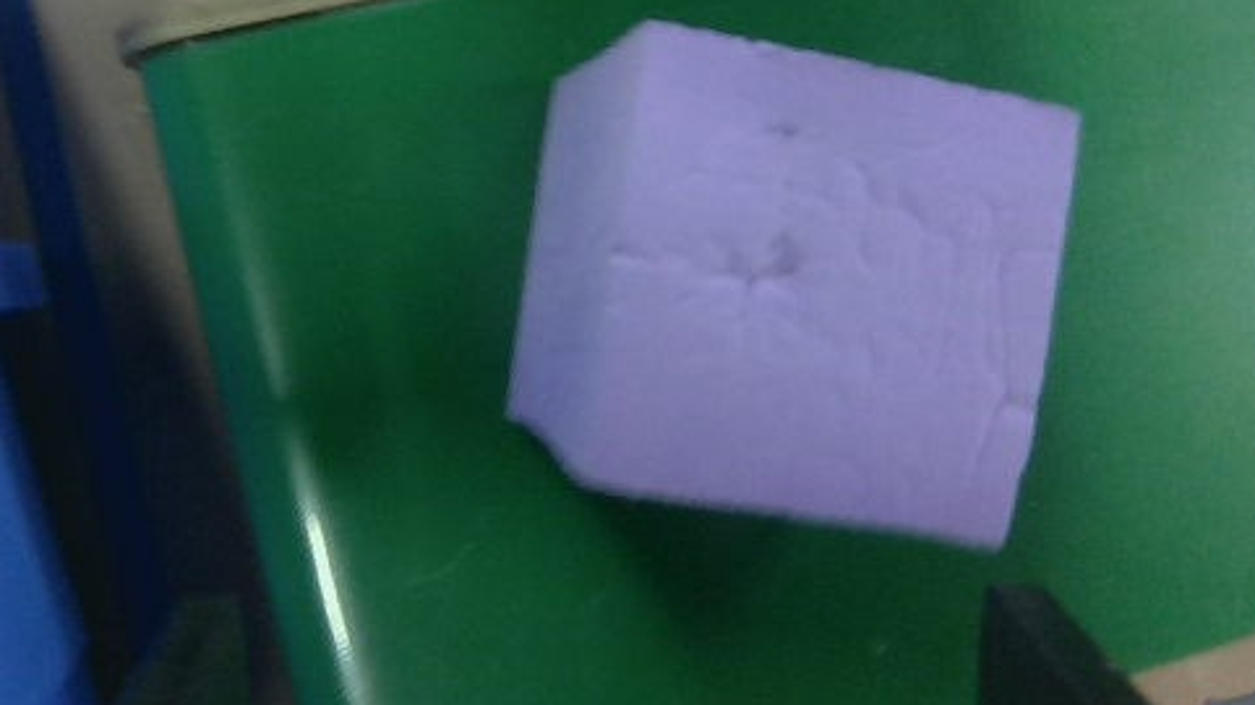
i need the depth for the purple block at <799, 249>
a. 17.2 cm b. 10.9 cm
a
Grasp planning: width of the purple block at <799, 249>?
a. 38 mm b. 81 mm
b
